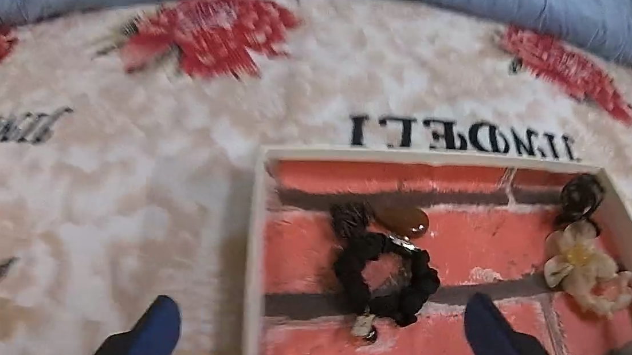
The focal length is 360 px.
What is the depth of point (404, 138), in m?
0.32
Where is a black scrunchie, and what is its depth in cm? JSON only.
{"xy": [401, 304], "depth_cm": 20.5}
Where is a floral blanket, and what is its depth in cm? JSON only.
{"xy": [67, 173], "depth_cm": 26.4}
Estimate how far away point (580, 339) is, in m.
0.20
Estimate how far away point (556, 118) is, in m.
0.36
